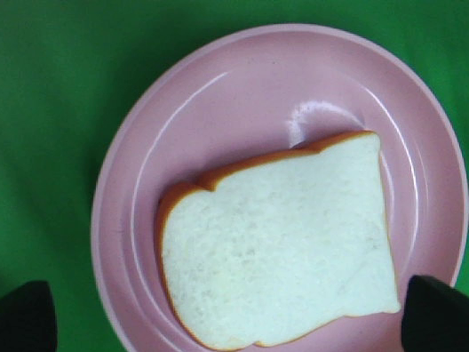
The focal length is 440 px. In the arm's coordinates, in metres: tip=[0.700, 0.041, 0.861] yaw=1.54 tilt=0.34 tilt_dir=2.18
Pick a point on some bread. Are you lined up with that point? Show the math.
Bread: pixel (273, 249)
Spot straight below the gripper: (170, 225)
Error right in the image ≈ 0.051 m
Error up in the image ≈ -0.014 m
Image right, in the arm's axes = (cos(yaw), sin(yaw)) = (cos(1.54), sin(1.54)) = (0.031, 1.000)
Image up, in the arm's axes = (-sin(yaw), cos(yaw)) = (-1.000, 0.031)
Move = error right * image right + error up * image up = 0.051 * (0.031, 1.000) + (-0.014) * (-1.000, 0.031) = (0.016, 0.051) m
Goal = tip + move = (0.700, 0.041) + (0.016, 0.051) = (0.716, 0.092) m
Distance to move = sqrt(0.016^2 + 0.051^2) = 0.053 m
Lined up (within 0.02 m)? 0.053 >= 0.02, so no
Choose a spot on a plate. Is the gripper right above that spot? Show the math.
Plate: pixel (271, 88)
Spot straight below the gripper: (170, 225)
Error right in the image ≈ 0.055 m
Error up in the image ≈ 0.068 m
Image right, in the arm's axes = (cos(yaw), sin(yaw)) = (cos(1.54), sin(1.54)) = (0.031, 1.000)
Image up, in the arm's axes = (-sin(yaw), cos(yaw)) = (-1.000, 0.031)
Move = error right * image right + error up * image up = 0.055 * (0.031, 1.000) + 0.068 * (-1.000, 0.031) = (-0.066, 0.057) m
Goal = tip + move = (0.700, 0.041) + (-0.066, 0.057) = (0.634, 0.098) m
Distance to move = sqrt((-0.066)^2 + 0.057^2) = 0.087 m
Lined up (within 0.02 m)? 0.087 >= 0.02, so no
